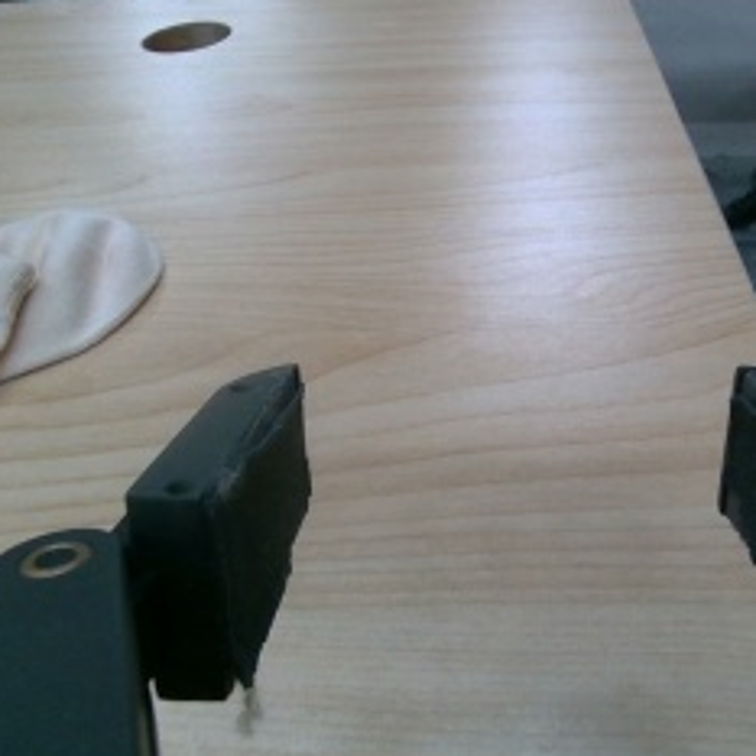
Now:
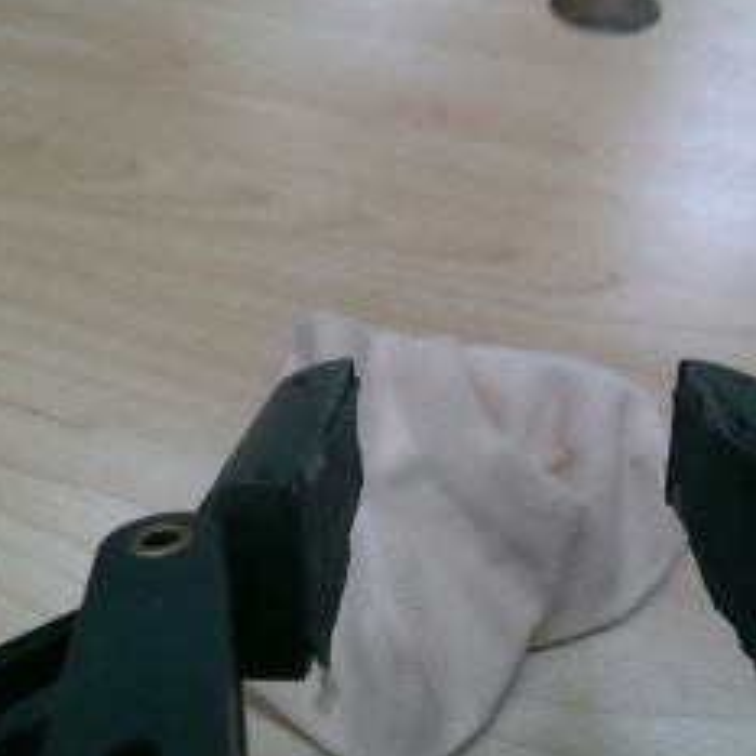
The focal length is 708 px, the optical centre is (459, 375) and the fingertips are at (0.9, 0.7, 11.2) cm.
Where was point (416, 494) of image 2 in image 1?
out of view
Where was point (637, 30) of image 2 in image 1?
[203, 46]
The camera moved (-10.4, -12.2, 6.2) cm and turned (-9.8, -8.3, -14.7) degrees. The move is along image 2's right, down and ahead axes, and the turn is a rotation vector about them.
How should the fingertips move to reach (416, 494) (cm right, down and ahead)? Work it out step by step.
Match in image 1: out of view, so can't triangulate
Depth by eye ≈ 17.2 cm
Right of the camera = (x - centre x) * depth / focal length = (416 - 459) * 17.2 / 708 = -1.0 cm
Down from the camera = (y - centre y) * depth / focal length = (494 - 375) * 17.2 / 708 = 2.9 cm
Offset = (right, down, depth) - fingertips = (-1.0, 2.9, 17.2) - (0.9, 0.7, 11.2) = (-1.9, 2.2, 6.0) cm
Between the fingers? no
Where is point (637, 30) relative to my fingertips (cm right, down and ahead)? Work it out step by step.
Match in image 1: (203, 46)
Lens distortion: small
With the camera's turn undone = (203, 46) rotated by (9.8, 8.3, 14.7) degrees = (405, -147)
Shift in x = 405 - 637 = -232 px
Pixels from centre = 405 - 459 = -54 px
Depth = (focal length * move right - pixels from centre * move ahead) / shift = (708 * (-10.4) - (-54) * 6.2) / (-232) = (-7363.2 - (-334.8)) / (-232) = -7028.4 / (-232) = 30.3 cm
Right of the camera ≈ 7.7 cm
Down from the camera ≈ -14.9 cm
Offset = (right, down, depth) - fingertips = (7.7, -14.9, 30.3) - (0.9, 0.7, 11.2) = (6.8, -15.6, 19.1) cm
Between the fingers? no
